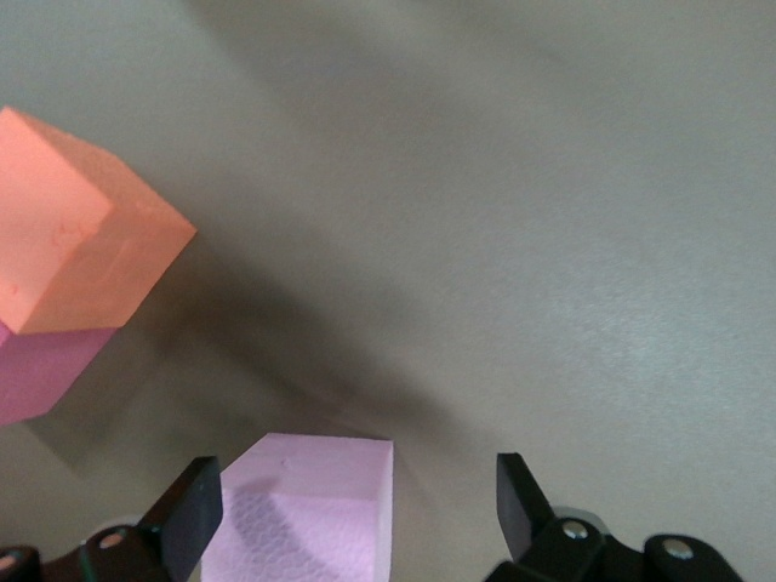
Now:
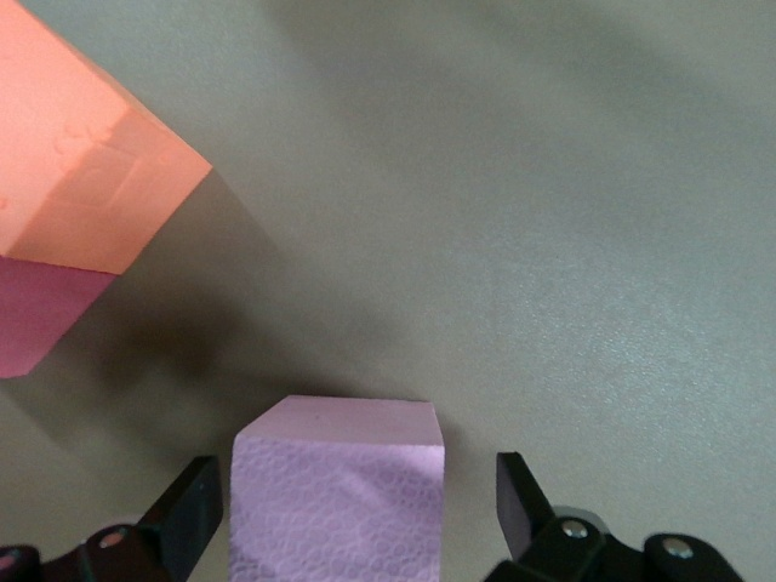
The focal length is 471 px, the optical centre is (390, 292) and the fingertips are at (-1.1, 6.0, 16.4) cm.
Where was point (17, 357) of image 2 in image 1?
[36, 401]
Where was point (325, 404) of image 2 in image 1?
[294, 445]
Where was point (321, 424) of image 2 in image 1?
[283, 472]
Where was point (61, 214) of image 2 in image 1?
[62, 293]
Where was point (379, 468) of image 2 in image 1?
[323, 517]
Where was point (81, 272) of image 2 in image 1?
[85, 331]
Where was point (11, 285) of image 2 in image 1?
[25, 352]
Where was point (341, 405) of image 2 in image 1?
[308, 446]
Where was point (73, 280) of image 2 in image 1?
[79, 339]
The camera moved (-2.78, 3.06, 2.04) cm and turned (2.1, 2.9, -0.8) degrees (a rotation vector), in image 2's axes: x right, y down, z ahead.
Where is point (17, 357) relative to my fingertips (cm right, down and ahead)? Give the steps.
In image 1: (36, 401)
Lens distortion: small
Corrected for the turn = (36, 401) rotated by (-2.1, -2.9, 0.8) degrees = (-8, 419)
Disparity in y = 419 − 357 = 62 px
Pixels from centre = 419 − 292 = 127 px
Depth = (focal length × move down − pixels from centre × move ahead) / disparity = (471 × 3.06 − 127 × 2.04) / 62 = (1441.26 − 259.08) / 62 = 1182.18 / 62 = 19.1 cm
Right of the camera ≈ -15.4 cm
Down from the camera ≈ 2.6 cm
From the fingertips = (right, down, depth) − fingertips = (-15.4, 2.6, 19.1) − (-1.1, 6.0, 16.4) = (-14.3, -3.4, 2.7) cm
Would closing now pinch that exact spot? no
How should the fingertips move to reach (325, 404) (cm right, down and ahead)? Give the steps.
In image 1: (294, 445)
Lens distortion: small
Corrected for the turn = (294, 445) rotated by (-2.1, -2.9, 0.8) degrees = (265, 465)
Disparity in y = 465 − 404 = 61 px
Pixels from centre = 465 − 292 = 173 px
Depth = (focal length × move down − pixels from centre × move ahead) / disparity = (471 × 3.06 − 173 × 2.04) / 61 = (1441.26 − 352.92) / 61 = 1088.34 / 61 = 17.8 cm
Right of the camera = (x − centre x) × depth / focal length = (325 − 390) × 17.8 / 471 = -2.5 cm
Down from the camera = (y − centre y) × depth / focal length = (404 − 292) × 17.8 / 471 = 4.2 cm
From the fingertips = (right, down, depth) − fingertips = (-2.5, 4.2, 17.8) − (-1.1, 6.0, 16.4) = (-1.4, -1.8, 1.4) cm
Would closing now pinch that exact spot? no
